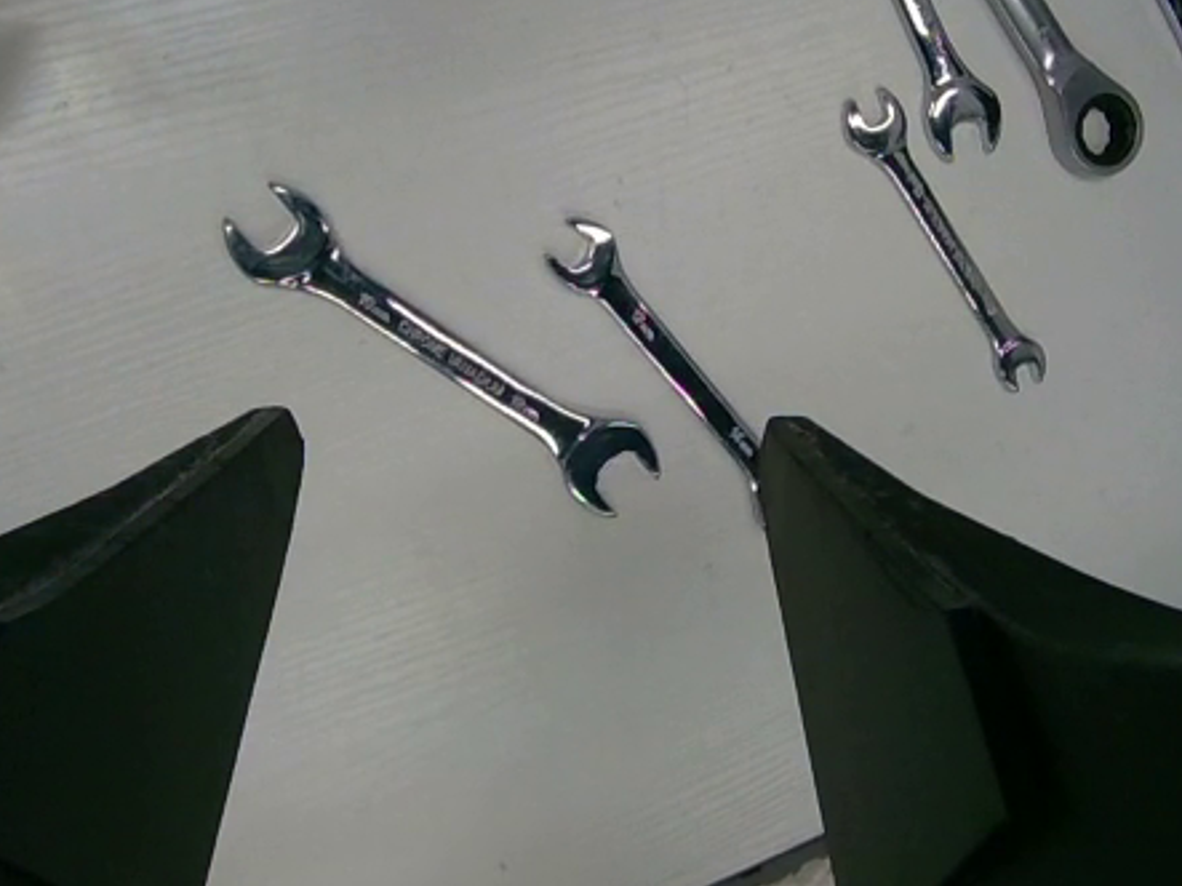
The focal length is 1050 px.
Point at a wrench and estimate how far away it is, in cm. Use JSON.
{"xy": [956, 100], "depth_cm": 39.3}
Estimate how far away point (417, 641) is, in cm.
36.3
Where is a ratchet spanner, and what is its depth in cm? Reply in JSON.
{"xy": [1097, 110], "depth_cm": 40.8}
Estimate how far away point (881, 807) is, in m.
0.096
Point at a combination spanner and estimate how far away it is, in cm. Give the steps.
Location: (879, 140)
Endpoints: (872, 120), (1018, 368)
Size in the image = √((1018 − 872)² + (368 − 120)²) = 288 px
True size ≈ 11.5 cm
Distance from the camera = focal length × true size ÷ size in the image = 1050 × 11.5 ÷ 288 = 41.9 cm
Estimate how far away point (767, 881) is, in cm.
40.1
